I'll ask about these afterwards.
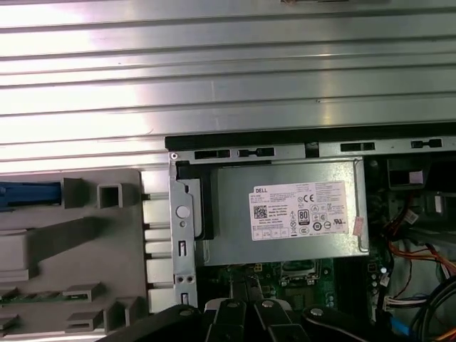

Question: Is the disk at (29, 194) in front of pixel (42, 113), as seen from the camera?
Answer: Yes

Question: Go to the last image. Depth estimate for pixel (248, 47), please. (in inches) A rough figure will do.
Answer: 15

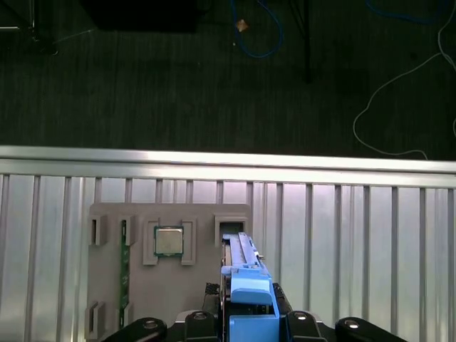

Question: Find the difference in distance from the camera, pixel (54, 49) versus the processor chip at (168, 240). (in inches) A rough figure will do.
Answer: 33

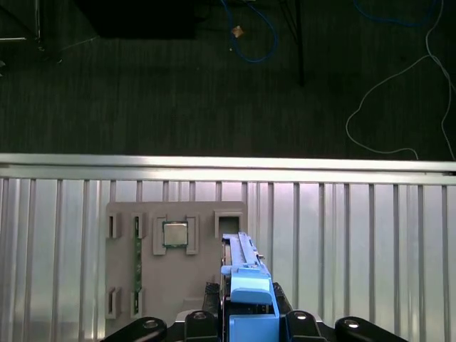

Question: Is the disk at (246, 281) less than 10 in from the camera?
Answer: Yes

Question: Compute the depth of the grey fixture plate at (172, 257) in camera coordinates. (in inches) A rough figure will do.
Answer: 16

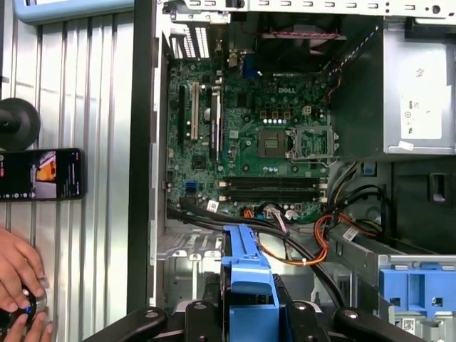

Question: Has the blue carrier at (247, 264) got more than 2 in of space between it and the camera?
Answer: Yes

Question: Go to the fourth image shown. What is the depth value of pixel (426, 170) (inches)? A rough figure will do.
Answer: 14

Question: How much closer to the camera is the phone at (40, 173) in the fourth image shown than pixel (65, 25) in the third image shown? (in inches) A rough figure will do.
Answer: 32

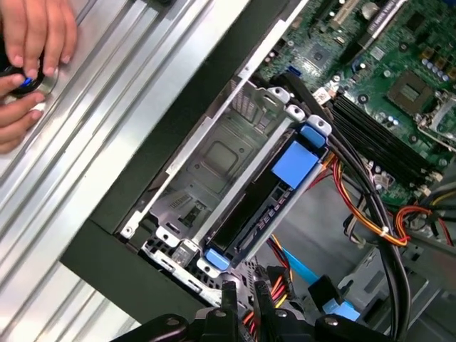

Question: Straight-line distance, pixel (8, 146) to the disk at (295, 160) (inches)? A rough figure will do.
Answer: 14

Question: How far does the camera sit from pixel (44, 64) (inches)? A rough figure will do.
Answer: 13

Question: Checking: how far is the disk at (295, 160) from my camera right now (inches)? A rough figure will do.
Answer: 7

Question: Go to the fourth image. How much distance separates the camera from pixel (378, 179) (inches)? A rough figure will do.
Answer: 17

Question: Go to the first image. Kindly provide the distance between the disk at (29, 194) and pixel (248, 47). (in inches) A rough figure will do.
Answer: 13

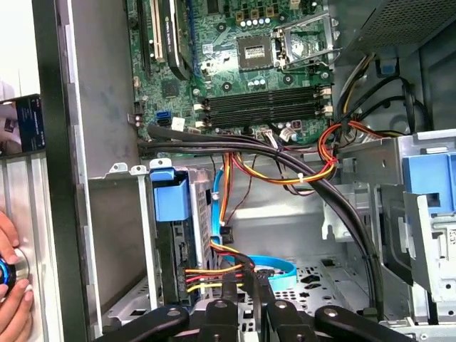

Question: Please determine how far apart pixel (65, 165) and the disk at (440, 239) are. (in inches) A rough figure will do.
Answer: 11

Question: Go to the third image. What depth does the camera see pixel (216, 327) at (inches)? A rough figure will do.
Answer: 4

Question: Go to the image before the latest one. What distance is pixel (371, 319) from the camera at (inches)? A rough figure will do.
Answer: 13

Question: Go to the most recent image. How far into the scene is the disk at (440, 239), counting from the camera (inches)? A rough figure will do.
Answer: 7

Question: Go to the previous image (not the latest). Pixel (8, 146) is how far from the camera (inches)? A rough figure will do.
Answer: 13

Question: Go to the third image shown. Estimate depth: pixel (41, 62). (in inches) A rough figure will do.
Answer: 49

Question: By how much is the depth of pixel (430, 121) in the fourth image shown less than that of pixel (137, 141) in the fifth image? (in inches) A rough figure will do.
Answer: 2

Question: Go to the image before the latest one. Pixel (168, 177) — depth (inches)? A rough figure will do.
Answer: 7

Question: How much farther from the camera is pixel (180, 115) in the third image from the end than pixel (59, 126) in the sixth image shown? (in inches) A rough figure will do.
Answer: 9

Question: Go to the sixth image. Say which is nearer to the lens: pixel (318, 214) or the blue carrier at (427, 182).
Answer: blue carrier at (427, 182)

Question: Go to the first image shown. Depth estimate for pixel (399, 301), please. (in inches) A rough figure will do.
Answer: 13

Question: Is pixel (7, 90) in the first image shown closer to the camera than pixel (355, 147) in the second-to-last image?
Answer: No

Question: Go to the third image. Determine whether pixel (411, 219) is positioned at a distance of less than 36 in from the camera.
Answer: Yes

